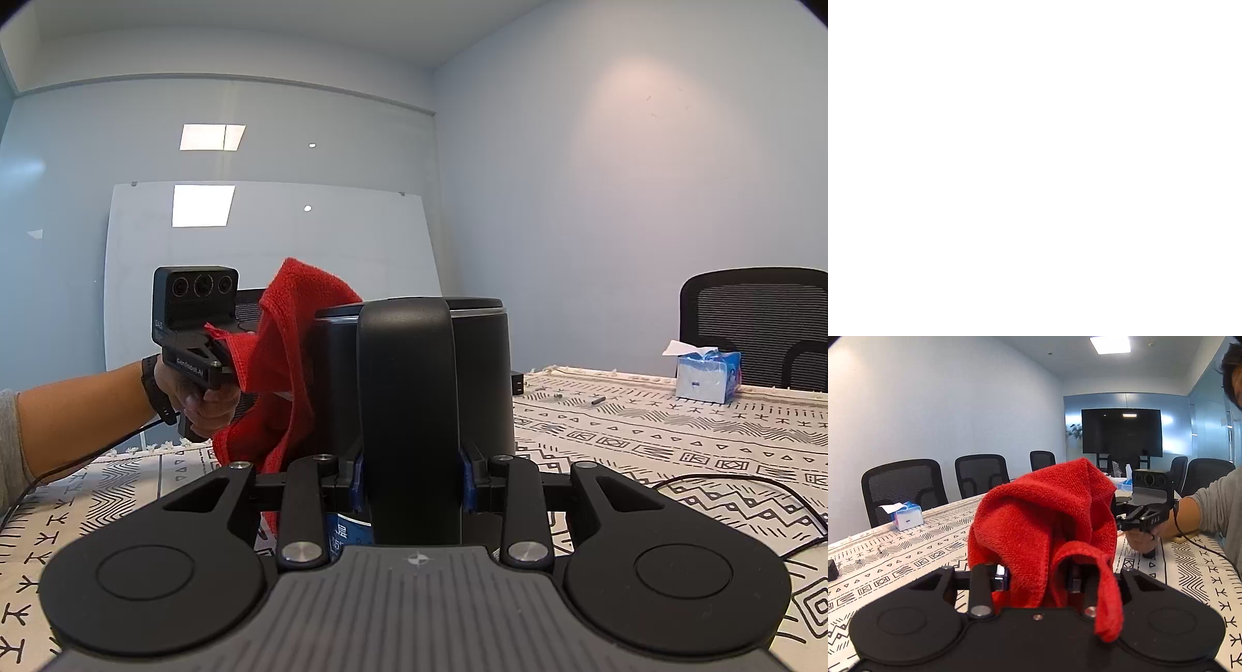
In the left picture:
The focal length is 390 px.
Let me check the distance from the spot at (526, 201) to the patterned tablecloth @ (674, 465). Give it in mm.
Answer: Somewhere around 1901 millimeters.
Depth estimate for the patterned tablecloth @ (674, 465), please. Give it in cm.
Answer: About 32.0 centimeters from the camera.
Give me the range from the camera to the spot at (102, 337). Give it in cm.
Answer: About 133.4 centimeters.
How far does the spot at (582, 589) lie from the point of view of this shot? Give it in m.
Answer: Depth: 0.050 meters.
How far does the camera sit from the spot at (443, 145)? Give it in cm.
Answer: I'd say 236.3 centimeters.
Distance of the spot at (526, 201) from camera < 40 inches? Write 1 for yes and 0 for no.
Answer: 0
